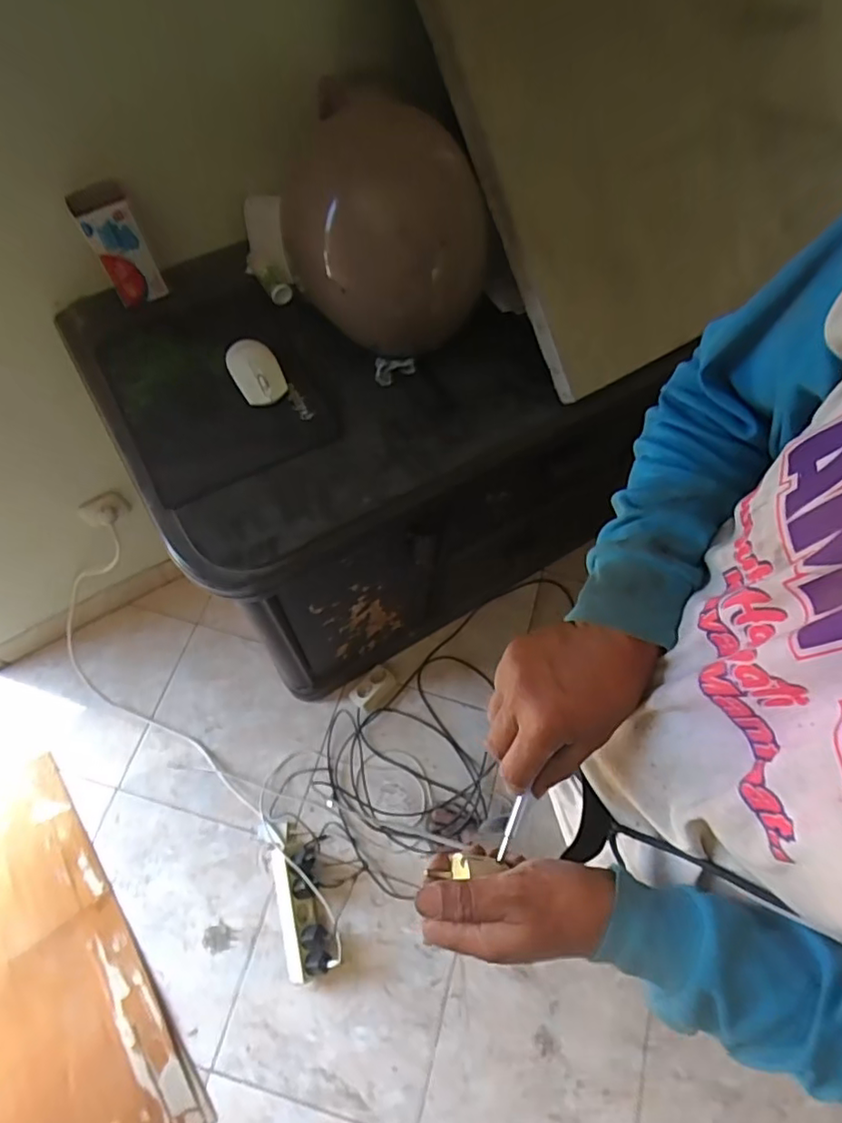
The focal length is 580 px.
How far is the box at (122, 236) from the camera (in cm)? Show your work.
Edges: (89, 186), (146, 302)
Real span ≈ 16.6 cm
Apparent span = √((146 - 89)² + (302 - 186)²) = 129 px
Depth = focal length × real span / apparent span = 580 × 16.6 / 129 = 74.6 cm
